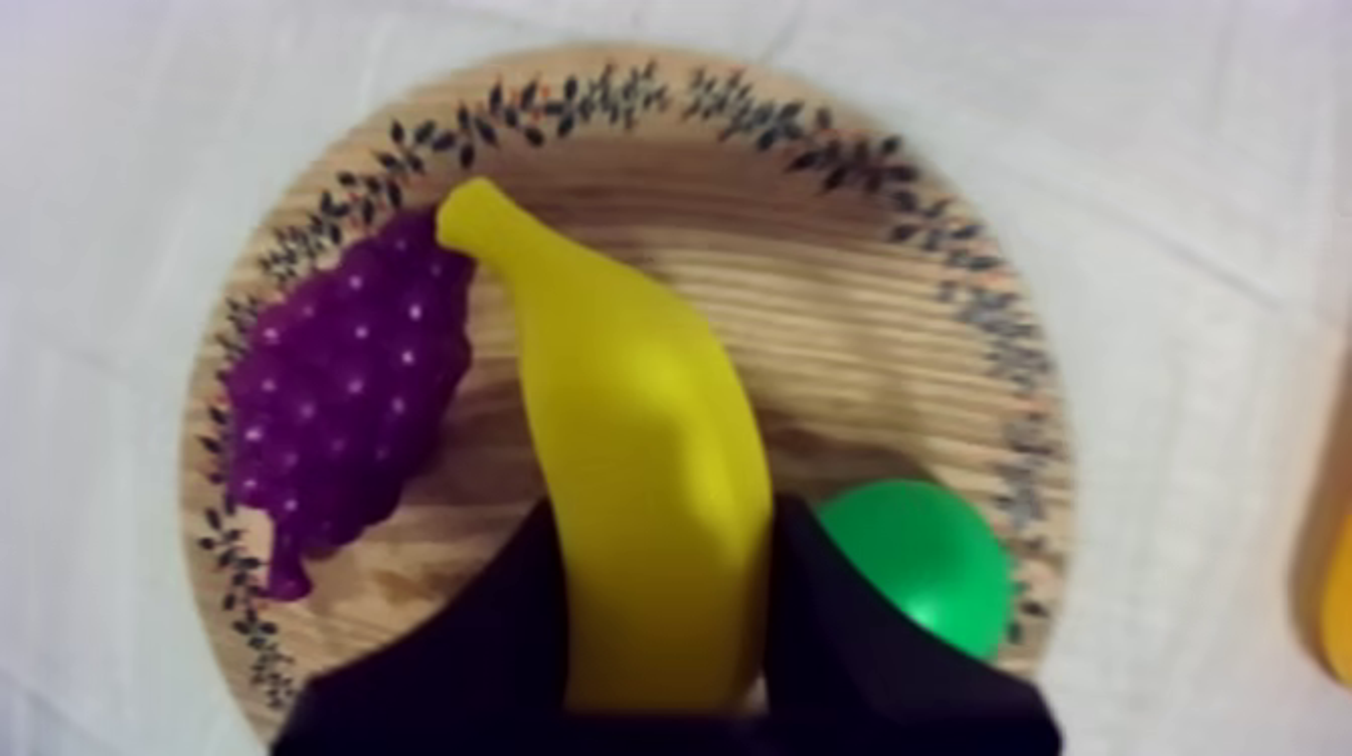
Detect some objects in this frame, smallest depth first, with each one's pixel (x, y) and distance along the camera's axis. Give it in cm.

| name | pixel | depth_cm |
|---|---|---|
| green ball | [920, 545] | 18.3 |
| purple toy grapes | [341, 389] | 19.6 |
| round wooden plate | [874, 326] | 23.6 |

